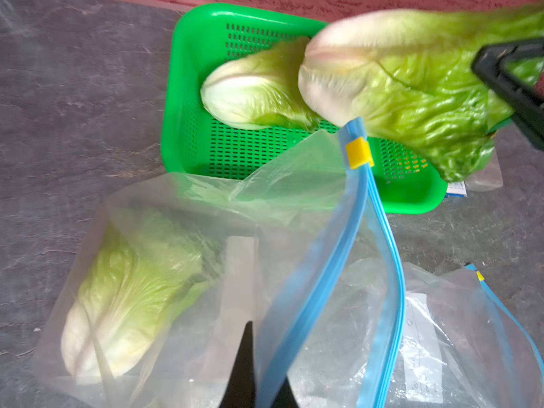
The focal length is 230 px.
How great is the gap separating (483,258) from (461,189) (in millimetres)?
122

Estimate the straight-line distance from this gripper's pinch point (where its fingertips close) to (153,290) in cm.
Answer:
17.6

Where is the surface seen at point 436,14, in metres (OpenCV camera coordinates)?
(0.129, -0.140, 0.188)

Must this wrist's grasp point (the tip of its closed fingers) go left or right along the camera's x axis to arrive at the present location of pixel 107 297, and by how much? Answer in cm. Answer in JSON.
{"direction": "left", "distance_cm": 15.2}

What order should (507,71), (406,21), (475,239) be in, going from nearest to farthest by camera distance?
(507,71)
(406,21)
(475,239)

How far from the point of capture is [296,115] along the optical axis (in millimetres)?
317

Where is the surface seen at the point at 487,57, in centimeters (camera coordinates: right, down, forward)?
(14.3, -9.1, 16.1)

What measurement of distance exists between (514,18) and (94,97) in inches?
18.41

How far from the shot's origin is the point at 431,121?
0.186 metres

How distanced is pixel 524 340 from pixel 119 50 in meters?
0.815

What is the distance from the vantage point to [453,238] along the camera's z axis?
16.98 inches

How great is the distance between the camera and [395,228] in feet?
1.334

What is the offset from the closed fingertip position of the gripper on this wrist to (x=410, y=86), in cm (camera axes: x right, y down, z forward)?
(11.3, -13.6, 9.0)

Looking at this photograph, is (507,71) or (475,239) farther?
(475,239)

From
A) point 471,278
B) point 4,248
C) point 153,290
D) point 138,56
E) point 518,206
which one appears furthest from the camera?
point 518,206

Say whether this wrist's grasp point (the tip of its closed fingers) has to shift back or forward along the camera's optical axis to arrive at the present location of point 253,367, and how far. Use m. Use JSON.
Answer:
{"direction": "back", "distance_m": 0.026}

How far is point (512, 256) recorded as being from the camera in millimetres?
455

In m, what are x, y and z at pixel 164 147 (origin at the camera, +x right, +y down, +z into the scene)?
(-0.117, -0.058, 0.241)

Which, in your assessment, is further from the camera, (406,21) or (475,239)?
(475,239)

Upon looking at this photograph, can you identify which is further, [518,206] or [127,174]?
[518,206]

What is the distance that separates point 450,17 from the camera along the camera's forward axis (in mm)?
187

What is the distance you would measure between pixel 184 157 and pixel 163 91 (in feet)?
0.538

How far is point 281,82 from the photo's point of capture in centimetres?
30.5

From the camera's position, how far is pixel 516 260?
45.4cm

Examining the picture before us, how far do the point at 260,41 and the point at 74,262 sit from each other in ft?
1.252

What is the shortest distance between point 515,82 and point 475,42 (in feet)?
0.127

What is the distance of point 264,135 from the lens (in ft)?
1.249
